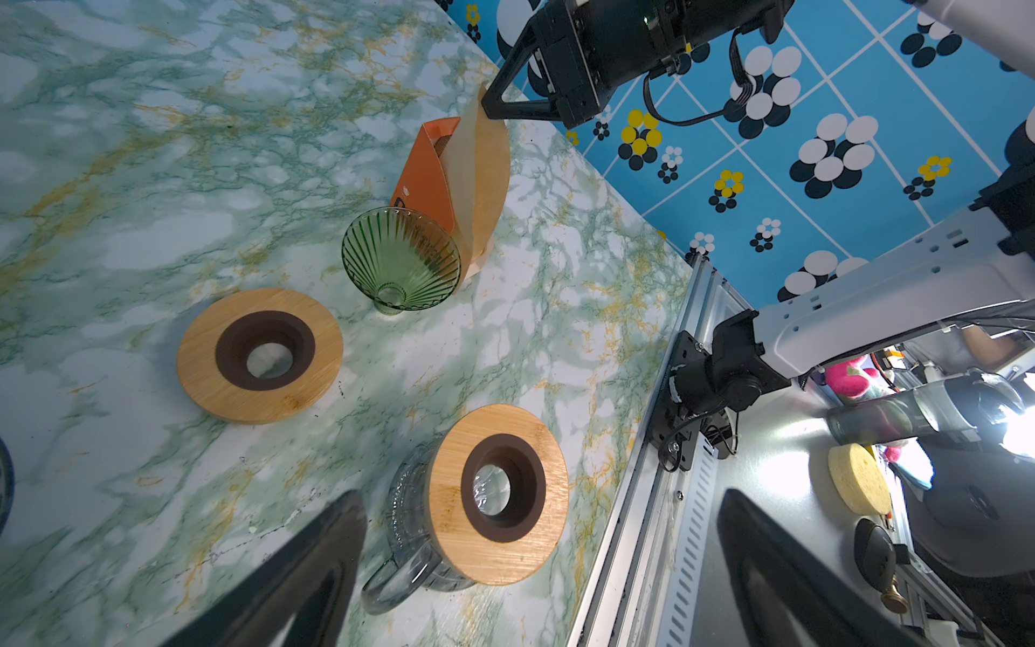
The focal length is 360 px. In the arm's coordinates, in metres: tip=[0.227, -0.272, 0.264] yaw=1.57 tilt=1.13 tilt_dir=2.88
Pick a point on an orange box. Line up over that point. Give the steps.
Orange box: pixel (426, 173)
Going straight down, the gripper lands at: (377, 544)
Gap right in the image ~ -0.034 m, ignoring height (the point only appears right of the landing spot because of the viewpoint)
Gap up in the image ~ 0.278 m
Image right, in the arm's axes = (cos(yaw), sin(yaw)) = (cos(1.57), sin(1.57)) = (0.001, 1.000)
Image up, in the arm's axes = (-sin(yaw), cos(yaw)) = (-1.000, 0.001)
Move = gap right * image right + gap up * image up = -0.034 * (0.001, 1.000) + 0.278 * (-1.000, 0.001) = (-0.278, -0.034) m
Target = tip + move = (0.227, -0.272) + (-0.278, -0.034) = (-0.051, -0.306) m
Length of the move = sqrt((-0.278)**2 + (-0.034)**2) = 0.280 m
Already lined up (within 0.02 m)? 0.280 >= 0.02, so no
